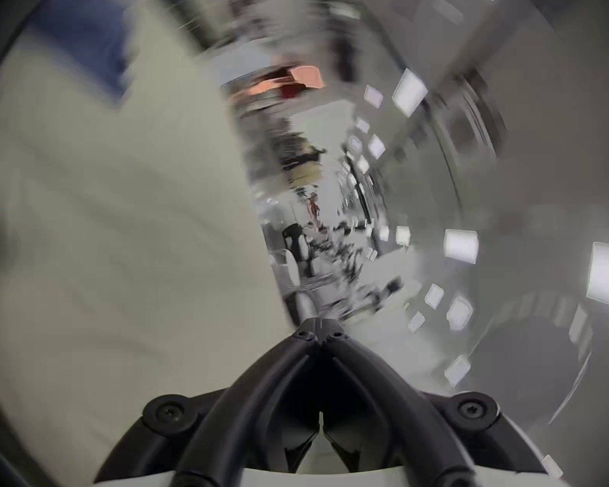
front-most of pixel (215, 310), pixel (379, 331):
pixel (215, 310)
direct distance pixel (143, 201)–pixel (379, 331):
412.2 centimetres
depth reading for pixel (143, 201):
31.0 centimetres
distance from camera to pixel (190, 107):
53.7 centimetres
sensor-to-pixel (199, 202) distance:
52.3 centimetres
